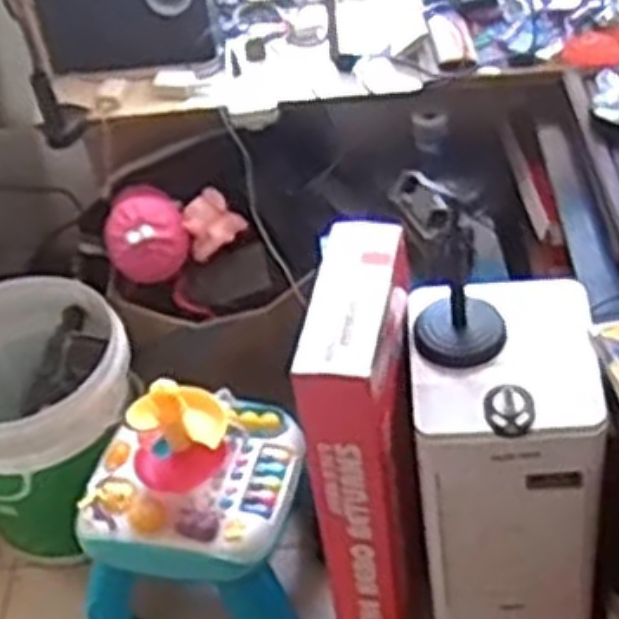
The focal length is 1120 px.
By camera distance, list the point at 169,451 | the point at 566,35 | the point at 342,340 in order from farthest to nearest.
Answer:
the point at 566,35, the point at 169,451, the point at 342,340

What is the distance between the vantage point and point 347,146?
1.800 meters

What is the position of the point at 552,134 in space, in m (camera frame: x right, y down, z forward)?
(0.370, -0.267, 1.691)

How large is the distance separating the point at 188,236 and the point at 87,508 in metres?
0.471

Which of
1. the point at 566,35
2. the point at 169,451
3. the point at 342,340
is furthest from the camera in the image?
the point at 566,35

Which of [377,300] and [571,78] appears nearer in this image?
[377,300]

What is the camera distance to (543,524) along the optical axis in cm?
133.7

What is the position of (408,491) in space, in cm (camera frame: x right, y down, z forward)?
(11.6, 21.2, 131.1)

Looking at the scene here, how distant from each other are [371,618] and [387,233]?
1.697 ft

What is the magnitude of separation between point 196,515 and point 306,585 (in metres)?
0.359

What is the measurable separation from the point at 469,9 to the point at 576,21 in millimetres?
178

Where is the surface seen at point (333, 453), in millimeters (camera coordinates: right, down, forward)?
(27, 161, 1258)

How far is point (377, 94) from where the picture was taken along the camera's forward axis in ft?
5.649

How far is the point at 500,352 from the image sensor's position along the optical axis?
1.323 meters

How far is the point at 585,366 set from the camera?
4.214 feet

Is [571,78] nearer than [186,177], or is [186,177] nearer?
[571,78]

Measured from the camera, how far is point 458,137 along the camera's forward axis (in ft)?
5.884

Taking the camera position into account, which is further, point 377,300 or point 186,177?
point 186,177

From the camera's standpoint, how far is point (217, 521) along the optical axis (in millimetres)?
1519

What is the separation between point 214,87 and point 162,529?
0.693m

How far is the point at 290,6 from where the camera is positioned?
1.900 m

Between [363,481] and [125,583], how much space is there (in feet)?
1.629

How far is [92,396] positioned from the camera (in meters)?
1.624
